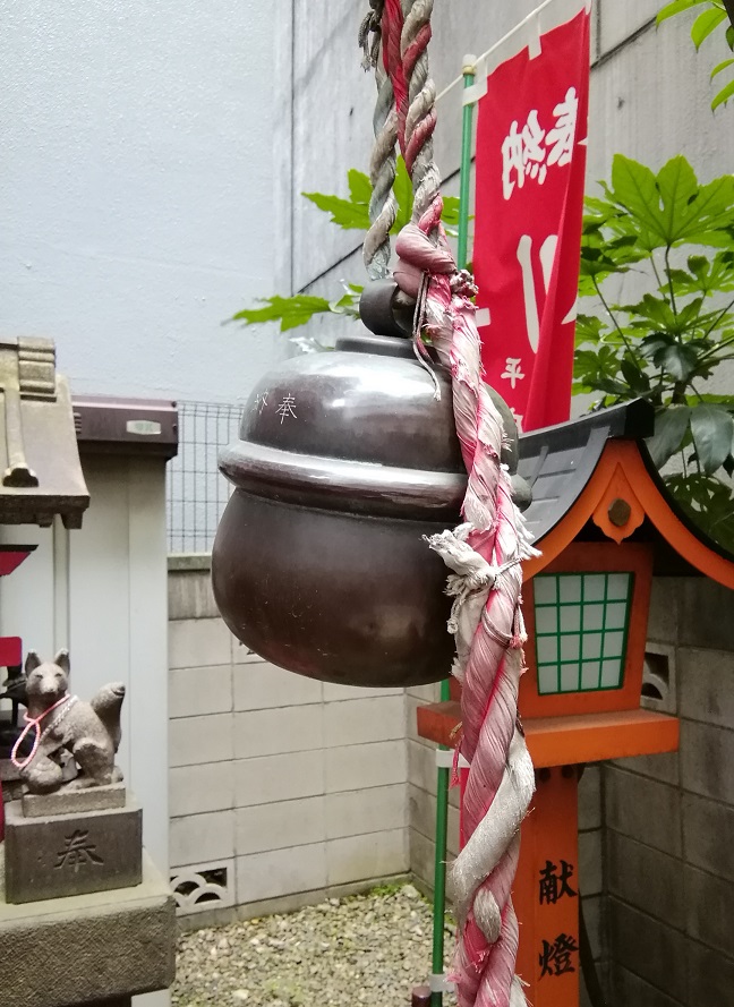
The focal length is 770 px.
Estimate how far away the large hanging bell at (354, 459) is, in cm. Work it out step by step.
Endpoints: (372, 282), (341, 685)
Real size ≈ 28.3 cm
Apparent size = √((372 − 341)² + (685 − 282)²) = 404 px
Distance from the camera = focal length × real size / apparent size = 770 × 28.3 / 404 = 53.9 cm
